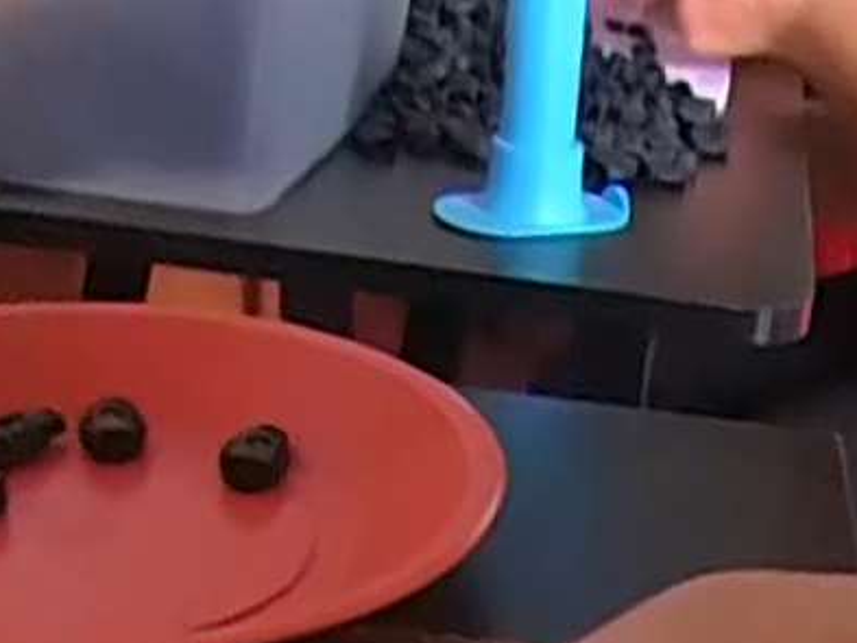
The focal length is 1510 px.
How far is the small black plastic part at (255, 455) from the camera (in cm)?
40.5
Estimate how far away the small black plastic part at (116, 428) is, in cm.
41.1
